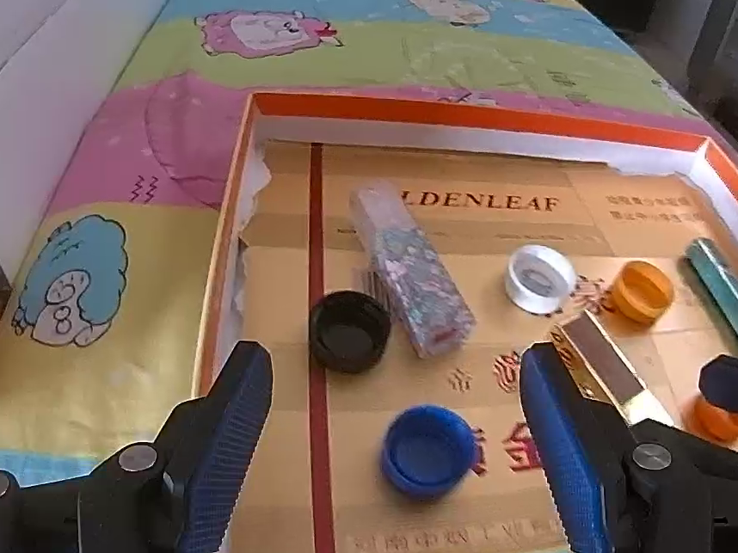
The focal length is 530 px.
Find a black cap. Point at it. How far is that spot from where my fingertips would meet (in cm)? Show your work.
Where the fingertips would meet: at (398, 353), depth ≈ 13.1 cm
Black cap: at (349, 329), depth ≈ 19.2 cm
Ahead = object depth - fingertip depth = 19.2 - 13.1 = 6.1 cm
Right of the fingertips ≈ -1.8 cm
Down from the fingertips ≈ 0.8 cm
Total distance = √(ahead² + right² + down²) = √(6.1² + (-1.8)² + 0.8²) = 6.4 cm
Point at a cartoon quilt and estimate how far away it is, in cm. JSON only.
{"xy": [91, 356], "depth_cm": 17.4}
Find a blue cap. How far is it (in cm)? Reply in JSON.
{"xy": [431, 445], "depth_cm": 16.1}
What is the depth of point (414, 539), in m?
0.145
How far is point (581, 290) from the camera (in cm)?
23.4
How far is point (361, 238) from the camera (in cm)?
22.6
